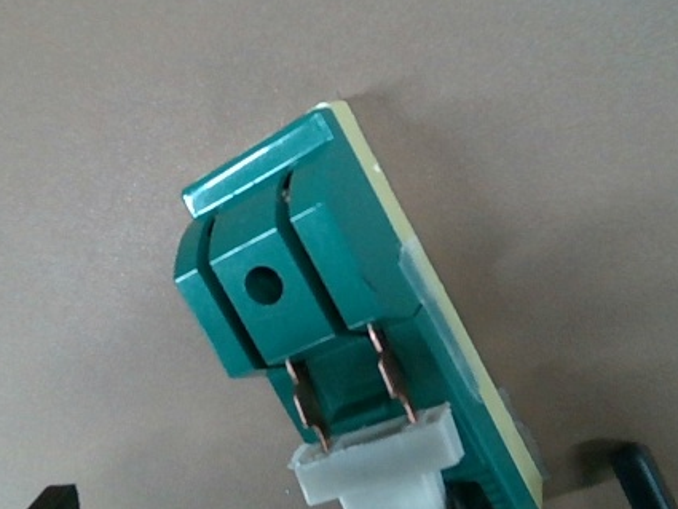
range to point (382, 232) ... 143 mm
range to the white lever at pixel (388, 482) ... 136 mm
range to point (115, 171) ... 186 mm
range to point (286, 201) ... 137 mm
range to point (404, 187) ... 164 mm
